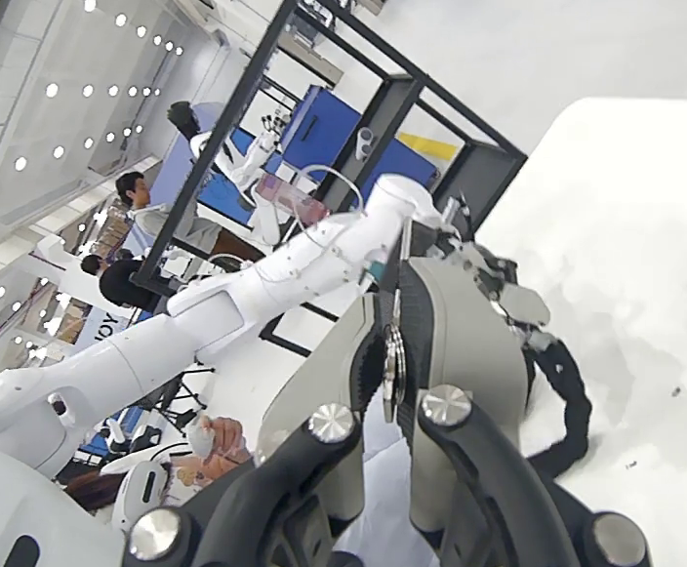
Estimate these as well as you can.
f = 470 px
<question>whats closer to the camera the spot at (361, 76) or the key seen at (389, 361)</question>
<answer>From the camera's viewpoint, the closer of the spot at (361, 76) and the key seen at (389, 361) is the key seen at (389, 361).</answer>
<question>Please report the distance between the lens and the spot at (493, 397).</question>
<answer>From where the picture was taken, the spot at (493, 397) is about 0.09 metres away.</answer>
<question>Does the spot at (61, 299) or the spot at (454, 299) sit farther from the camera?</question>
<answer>Out of the spot at (61, 299) and the spot at (454, 299), the one further from the camera is the spot at (61, 299).</answer>
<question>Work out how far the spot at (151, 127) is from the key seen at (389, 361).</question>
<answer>The segment joining the spot at (151, 127) and the key seen at (389, 361) has a length of 7.27 metres.</answer>
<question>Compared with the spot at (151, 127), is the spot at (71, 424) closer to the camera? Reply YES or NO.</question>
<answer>YES</answer>
